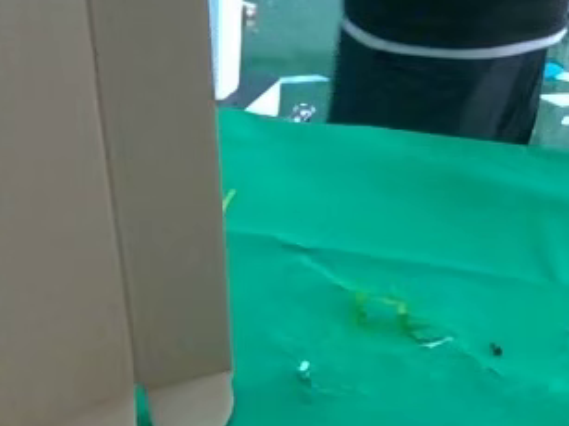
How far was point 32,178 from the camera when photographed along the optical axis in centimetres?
30.8

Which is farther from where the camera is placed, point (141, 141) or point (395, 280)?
point (395, 280)

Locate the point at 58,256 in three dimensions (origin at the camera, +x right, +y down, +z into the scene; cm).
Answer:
(-9.5, 1.8, 32.5)

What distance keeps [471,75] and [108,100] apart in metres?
0.70

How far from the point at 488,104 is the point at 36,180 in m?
0.76

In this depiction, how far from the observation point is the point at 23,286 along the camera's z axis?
0.32m

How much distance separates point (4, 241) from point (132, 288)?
0.06 meters

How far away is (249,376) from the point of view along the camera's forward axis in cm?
41.1

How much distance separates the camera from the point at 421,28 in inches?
35.58

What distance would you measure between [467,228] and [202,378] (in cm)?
30.2

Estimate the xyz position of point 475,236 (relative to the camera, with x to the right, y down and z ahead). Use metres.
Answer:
(0.158, 0.019, 0.587)

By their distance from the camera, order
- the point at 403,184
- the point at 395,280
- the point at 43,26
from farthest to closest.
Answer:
the point at 403,184 > the point at 395,280 > the point at 43,26

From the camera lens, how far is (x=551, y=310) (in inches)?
18.96

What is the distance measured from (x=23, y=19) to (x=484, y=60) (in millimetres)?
734

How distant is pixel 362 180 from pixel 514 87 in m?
0.39

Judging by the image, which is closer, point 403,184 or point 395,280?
point 395,280

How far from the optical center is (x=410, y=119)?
96.2 centimetres

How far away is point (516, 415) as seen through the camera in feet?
1.26

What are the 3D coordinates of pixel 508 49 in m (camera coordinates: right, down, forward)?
(0.293, -0.215, 0.916)

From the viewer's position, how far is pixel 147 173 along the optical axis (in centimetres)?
32.9

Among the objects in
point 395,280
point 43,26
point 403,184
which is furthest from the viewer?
point 403,184

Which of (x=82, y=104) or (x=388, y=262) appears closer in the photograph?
(x=82, y=104)

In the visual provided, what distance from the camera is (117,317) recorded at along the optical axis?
1.150 ft
